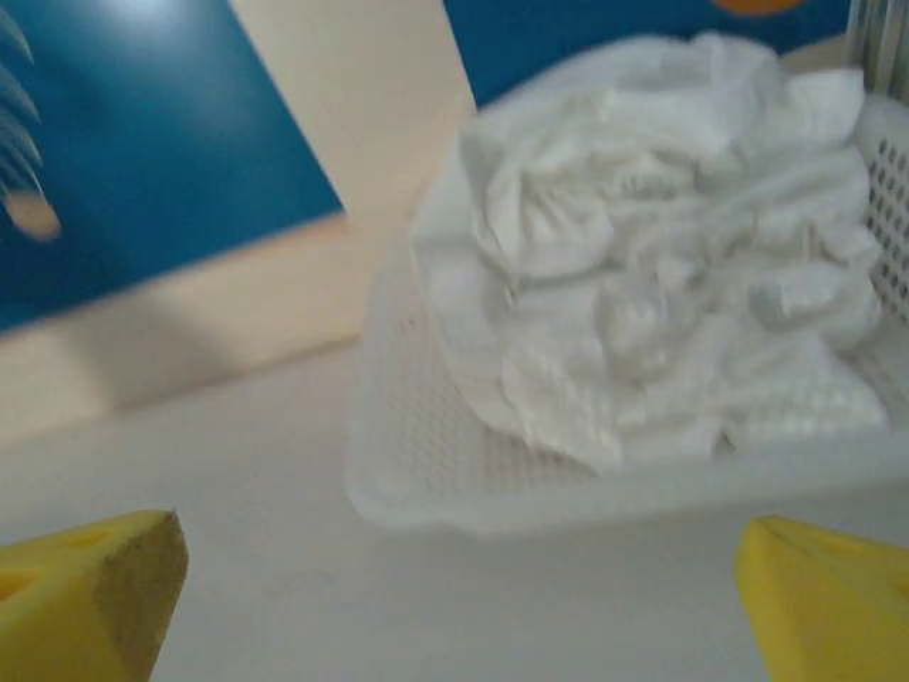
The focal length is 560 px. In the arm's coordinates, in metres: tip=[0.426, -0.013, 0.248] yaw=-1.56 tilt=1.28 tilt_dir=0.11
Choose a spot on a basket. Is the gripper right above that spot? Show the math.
Basket: at (428, 442)
Going straight down, the gripper lands: below the picture
Offset right in the picture ≈ -0.080 m
Offset up in the picture ≈ 0.160 m
Picture right, in the arm's axes = (cos(yaw), sin(yaw)) = (cos(-1.56), sin(-1.56)) = (0.011, -1.000)
Picture up, in the arm's axes = (-sin(yaw), cos(yaw)) = (1.000, 0.011)
Move = offset right * picture right + offset up * picture up = -0.080 * (0.011, -1.000) + 0.160 * (1.000, 0.011) = (0.159, 0.082) m
Goal = tip + move = (0.426, -0.013) + (0.159, 0.082) = (0.585, 0.069) m
Distance to move = sqrt(0.159^2 + 0.082^2) = 0.179 m
Lined up (within 0.02 m)? 0.179 >= 0.02, so no
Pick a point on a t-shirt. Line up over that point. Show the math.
T-shirt: at (668, 242)
Going straight down, the gripper lands: below the picture
Offset right in the picture ≈ 0.094 m
Offset up in the picture ≈ 0.272 m
Picture right, in the arm's axes = (cos(yaw), sin(yaw)) = (cos(-1.56), sin(-1.56)) = (0.011, -1.000)
Picture up, in the arm's axes = (-sin(yaw), cos(yaw)) = (1.000, 0.011)
Move = offset right * picture right + offset up * picture up = 0.094 * (0.011, -1.000) + 0.272 * (1.000, 0.011) = (0.273, -0.091) m
Goal = tip + move = (0.426, -0.013) + (0.273, -0.091) = (0.699, -0.104) m
Distance to move = sqrt(0.273^2 + (-0.091)^2) = 0.288 m
Already lined up (within 0.02 m)? 0.288 >= 0.02, so no
